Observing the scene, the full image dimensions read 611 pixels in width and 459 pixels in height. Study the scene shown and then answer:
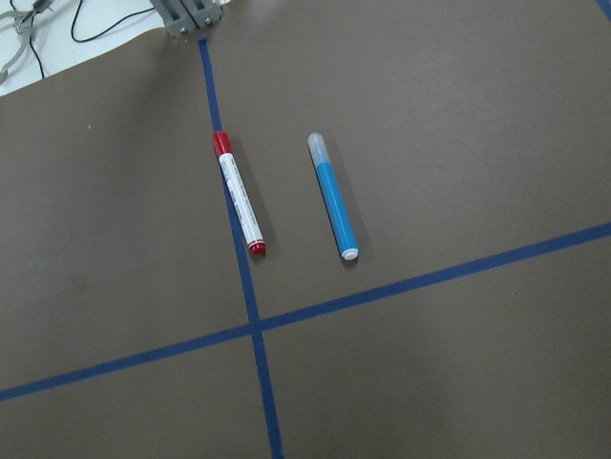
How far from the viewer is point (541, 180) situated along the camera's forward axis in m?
0.372

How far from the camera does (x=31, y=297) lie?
1.538ft

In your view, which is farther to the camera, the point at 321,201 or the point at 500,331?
the point at 321,201

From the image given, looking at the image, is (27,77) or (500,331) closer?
(500,331)

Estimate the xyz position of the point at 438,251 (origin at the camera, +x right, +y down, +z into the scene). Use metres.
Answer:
(0.113, 0.020, 0.374)

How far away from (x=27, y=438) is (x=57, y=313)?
0.118 metres

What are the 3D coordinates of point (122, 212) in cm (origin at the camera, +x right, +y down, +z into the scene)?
(-19.8, -1.6, 47.6)

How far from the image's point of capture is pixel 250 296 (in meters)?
0.406

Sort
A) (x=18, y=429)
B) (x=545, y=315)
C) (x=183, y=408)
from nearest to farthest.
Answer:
(x=545, y=315) < (x=183, y=408) < (x=18, y=429)

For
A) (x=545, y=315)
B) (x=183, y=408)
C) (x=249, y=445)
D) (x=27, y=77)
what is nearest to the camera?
(x=545, y=315)

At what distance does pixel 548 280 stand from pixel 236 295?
26.4 centimetres

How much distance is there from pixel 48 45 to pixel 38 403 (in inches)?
25.23

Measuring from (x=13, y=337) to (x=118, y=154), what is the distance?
223 millimetres

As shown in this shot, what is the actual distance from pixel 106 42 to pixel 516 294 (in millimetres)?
736

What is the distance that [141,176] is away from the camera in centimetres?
48.5

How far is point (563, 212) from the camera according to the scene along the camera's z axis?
35.8cm

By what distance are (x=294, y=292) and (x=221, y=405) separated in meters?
0.115

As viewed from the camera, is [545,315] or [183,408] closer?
[545,315]

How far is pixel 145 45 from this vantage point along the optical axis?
553 millimetres

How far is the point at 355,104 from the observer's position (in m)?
0.445

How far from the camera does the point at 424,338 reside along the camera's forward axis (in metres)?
0.355

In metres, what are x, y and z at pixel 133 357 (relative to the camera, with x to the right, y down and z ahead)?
(-0.163, 0.122, 0.415)

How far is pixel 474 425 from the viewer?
1.068ft
